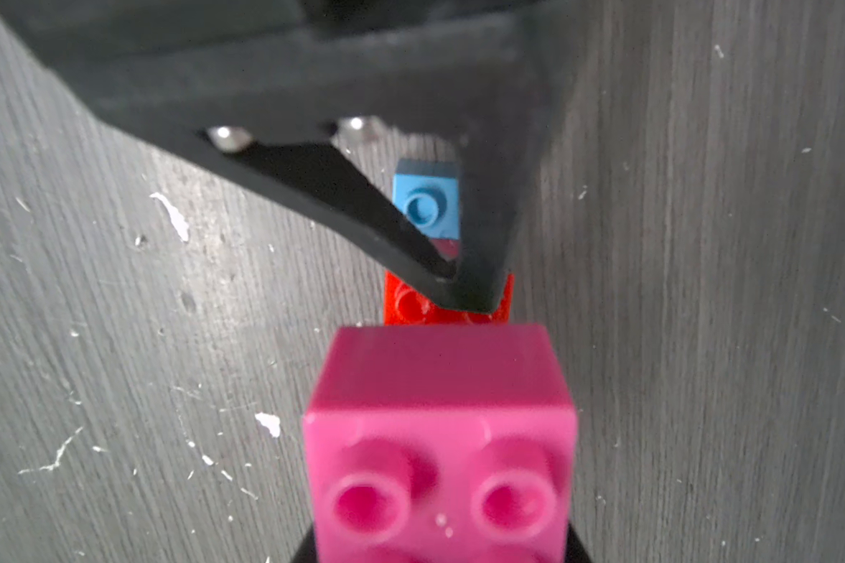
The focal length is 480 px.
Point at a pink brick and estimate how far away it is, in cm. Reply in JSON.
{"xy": [439, 421], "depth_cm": 5.6}
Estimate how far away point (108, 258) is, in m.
0.152
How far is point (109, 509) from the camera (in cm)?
18.0
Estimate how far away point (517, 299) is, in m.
0.159
